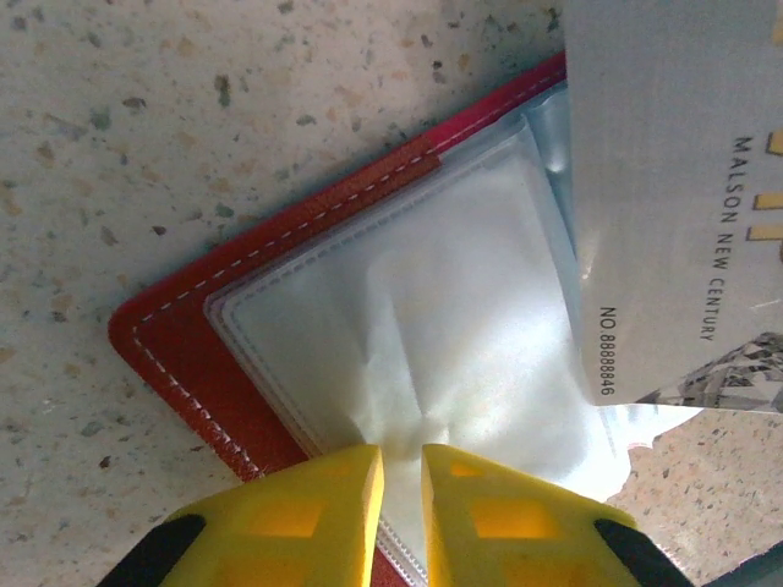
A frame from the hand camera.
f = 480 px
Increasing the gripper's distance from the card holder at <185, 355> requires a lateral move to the right.
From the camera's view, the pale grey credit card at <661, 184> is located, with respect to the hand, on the right.
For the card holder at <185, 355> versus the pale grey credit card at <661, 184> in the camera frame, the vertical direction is down.
